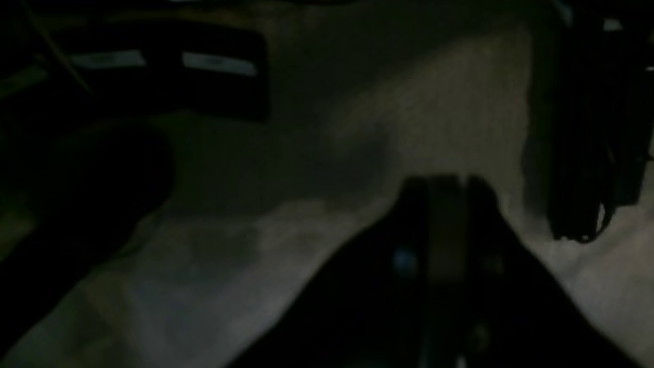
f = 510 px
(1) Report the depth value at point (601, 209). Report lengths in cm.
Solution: approximately 66.1cm
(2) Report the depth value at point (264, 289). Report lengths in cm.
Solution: approximately 98.3cm
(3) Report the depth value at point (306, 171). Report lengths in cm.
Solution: approximately 82.6cm
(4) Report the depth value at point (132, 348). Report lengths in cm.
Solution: approximately 116.6cm
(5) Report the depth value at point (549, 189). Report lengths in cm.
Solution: approximately 71.6cm
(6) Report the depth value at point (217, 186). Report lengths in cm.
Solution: approximately 88.4cm
